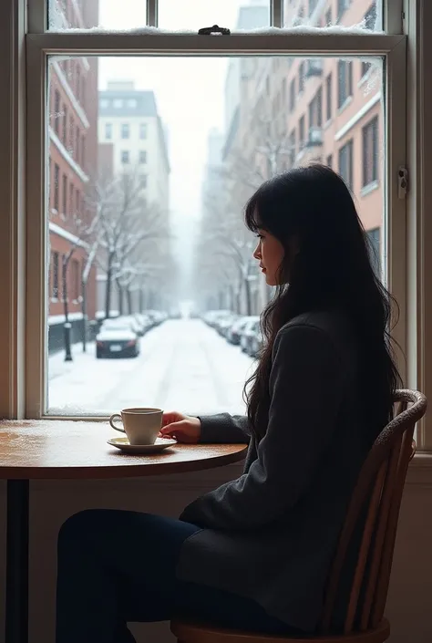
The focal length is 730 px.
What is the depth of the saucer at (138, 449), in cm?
159.1
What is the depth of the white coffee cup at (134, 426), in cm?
160.5
